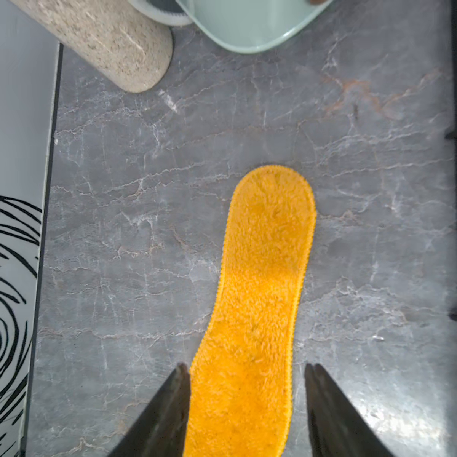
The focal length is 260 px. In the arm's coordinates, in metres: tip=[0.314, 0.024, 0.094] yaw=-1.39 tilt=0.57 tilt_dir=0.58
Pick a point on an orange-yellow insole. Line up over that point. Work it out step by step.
Orange-yellow insole: pixel (259, 301)
Spot straight below the gripper: (276, 315)
Gap right in the picture ≈ -0.012 m
Gap up in the picture ≈ 0.008 m
Picture right, in the arm's axes = (cos(yaw), sin(yaw)) = (cos(-1.39), sin(-1.39)) = (0.180, -0.984)
Picture up, in the arm's axes = (-sin(yaw), cos(yaw)) = (0.984, 0.180)
Move = gap right × picture right + gap up × picture up = -0.012 × (0.180, -0.984) + 0.008 × (0.984, 0.180) = (0.006, 0.013) m
Target = tip + move = (0.314, 0.024) + (0.006, 0.013) = (0.320, 0.037) m
Length of the move = √(0.006² + 0.013²) = 0.014 m
Already lined up (within 0.02 m)? 0.014 < 0.02, so yes
